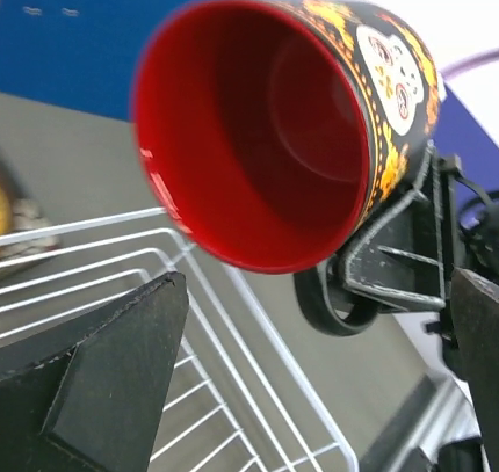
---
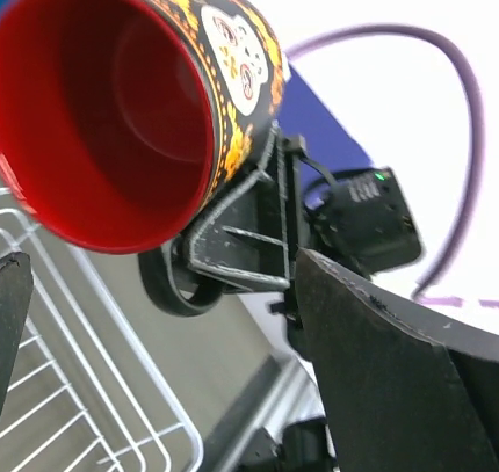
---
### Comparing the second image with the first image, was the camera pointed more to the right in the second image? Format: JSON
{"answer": "yes"}

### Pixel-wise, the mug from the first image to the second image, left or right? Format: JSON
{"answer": "left"}

